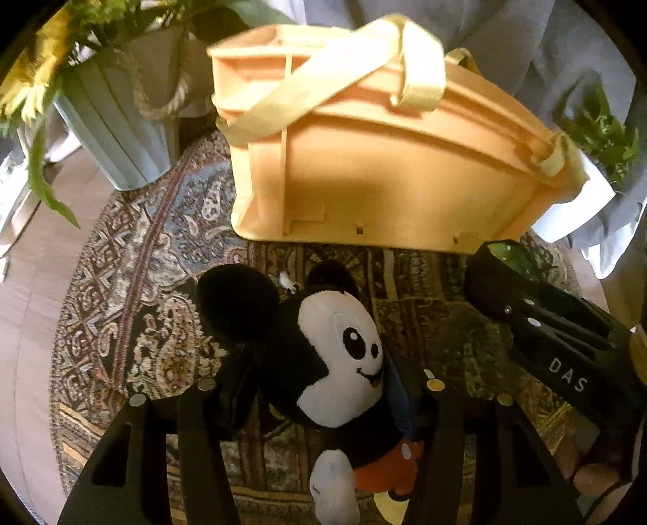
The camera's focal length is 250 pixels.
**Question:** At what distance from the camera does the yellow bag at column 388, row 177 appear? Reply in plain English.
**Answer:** Approximately 148 millimeters.

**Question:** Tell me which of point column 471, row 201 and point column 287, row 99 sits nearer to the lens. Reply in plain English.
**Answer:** That would be point column 287, row 99.

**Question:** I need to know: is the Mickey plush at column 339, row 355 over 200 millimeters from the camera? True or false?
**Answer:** False

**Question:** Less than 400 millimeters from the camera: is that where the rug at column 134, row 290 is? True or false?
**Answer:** True

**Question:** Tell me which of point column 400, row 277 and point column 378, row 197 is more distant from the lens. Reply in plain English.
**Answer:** Point column 400, row 277, I'd say.

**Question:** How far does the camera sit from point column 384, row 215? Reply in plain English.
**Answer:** The depth is 184 millimeters.

